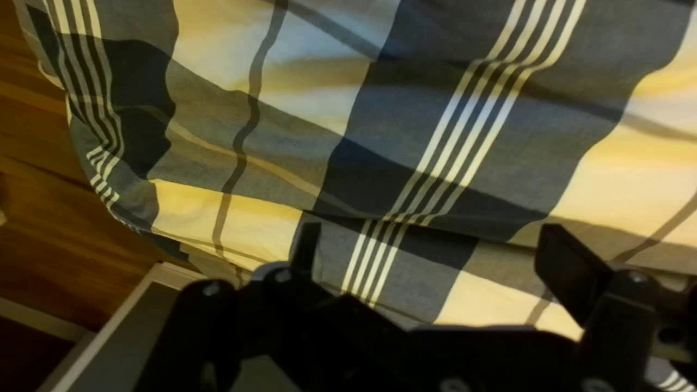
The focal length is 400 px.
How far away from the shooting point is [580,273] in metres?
0.129

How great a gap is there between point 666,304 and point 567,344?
43 millimetres

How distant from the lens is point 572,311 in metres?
0.133

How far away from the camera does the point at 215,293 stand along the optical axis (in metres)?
0.106

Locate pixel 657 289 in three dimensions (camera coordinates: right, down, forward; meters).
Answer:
(0.085, 0.026, 0.111)

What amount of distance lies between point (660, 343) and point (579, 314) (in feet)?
0.070

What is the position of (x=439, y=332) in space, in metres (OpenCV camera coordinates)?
(0.021, 0.032, 0.094)

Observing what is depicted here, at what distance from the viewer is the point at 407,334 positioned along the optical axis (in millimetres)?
84

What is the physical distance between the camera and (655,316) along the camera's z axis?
0.092 metres

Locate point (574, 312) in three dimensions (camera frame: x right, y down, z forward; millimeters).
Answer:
(73, 38, 132)

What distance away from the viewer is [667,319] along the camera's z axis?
0.110m

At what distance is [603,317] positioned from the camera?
9.1 centimetres

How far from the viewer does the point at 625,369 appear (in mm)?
73

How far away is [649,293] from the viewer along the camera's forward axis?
10.8 centimetres
